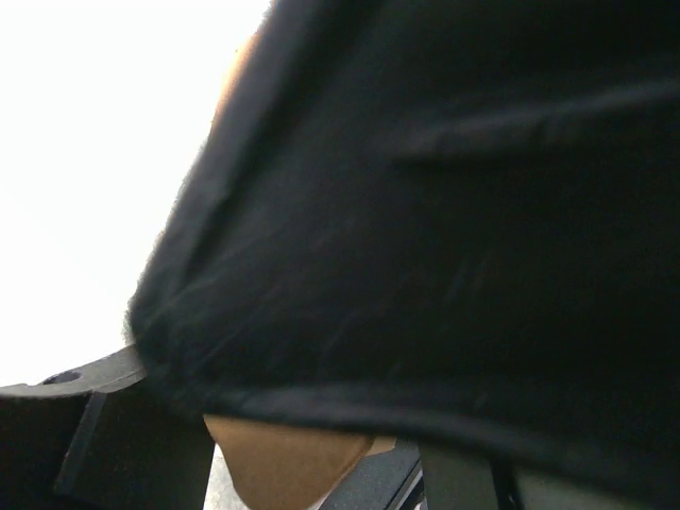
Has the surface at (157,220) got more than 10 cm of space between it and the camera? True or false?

true

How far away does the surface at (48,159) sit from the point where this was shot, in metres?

0.219 m from the camera.

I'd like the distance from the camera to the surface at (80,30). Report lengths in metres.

Roughly 0.254 m.

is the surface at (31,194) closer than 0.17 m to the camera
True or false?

false

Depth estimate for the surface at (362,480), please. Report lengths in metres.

Maybe 0.194 m.

